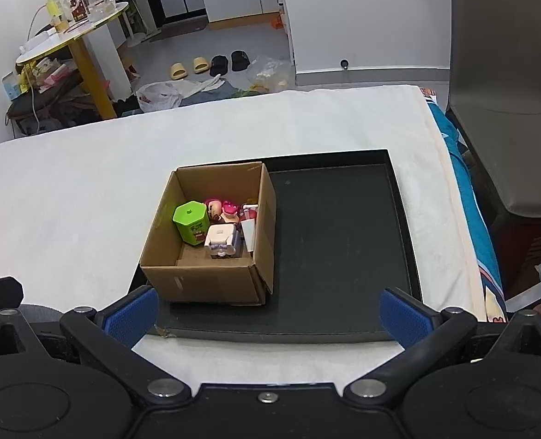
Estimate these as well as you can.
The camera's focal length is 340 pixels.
### Estimate the camera's range to the spot at (87, 107).
~1588 millimetres

### Estimate the camera's range to the spot at (363, 134).
~668 millimetres

### Estimate the camera's range to the spot at (387, 98).
~742 millimetres

